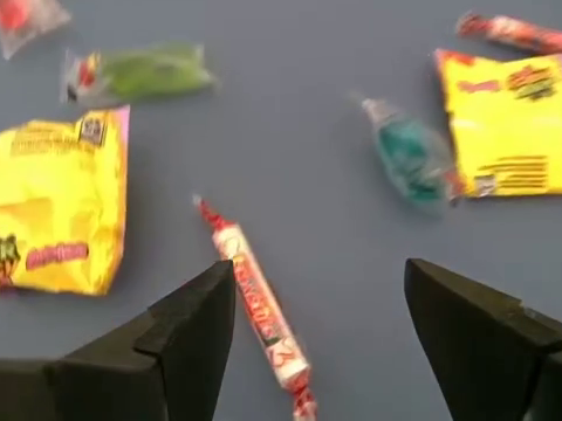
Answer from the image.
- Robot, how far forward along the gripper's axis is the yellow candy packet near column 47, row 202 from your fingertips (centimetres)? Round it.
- 3 centimetres along the approach axis.
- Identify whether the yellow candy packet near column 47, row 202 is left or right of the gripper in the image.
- That's left.
